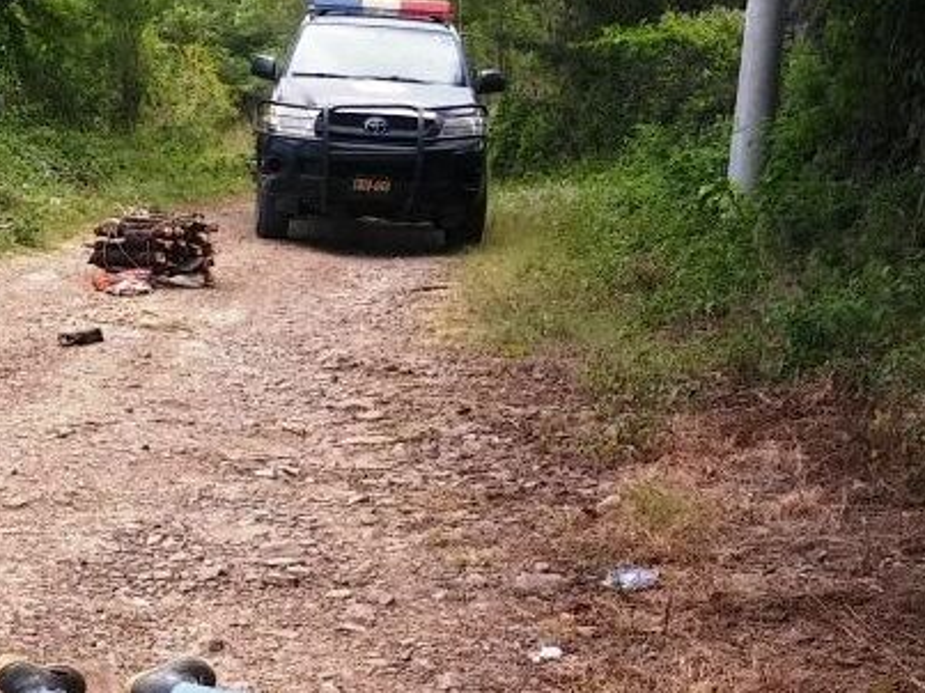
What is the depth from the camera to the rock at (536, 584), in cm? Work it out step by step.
Edges: (512, 583), (567, 585)
Actual span across the view ≈ 17.6 cm
Span in the image = √((567 - 512)² + (585 - 583)²) = 55 px
Focal length ≈ 1390 px
Distance = focal length × actual span / span in the image = 1390 × 17.6 / 55 = 444.8 cm
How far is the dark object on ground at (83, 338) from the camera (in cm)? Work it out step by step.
Edges: (57, 341), (103, 333)
Actual span across the view ≈ 25.9 cm
Span in the image = √((103 - 57)² + (341 - 333)²) = 47 px
Distance = focal length × actual span / span in the image = 1390 × 25.9 / 47 = 766.0 cm
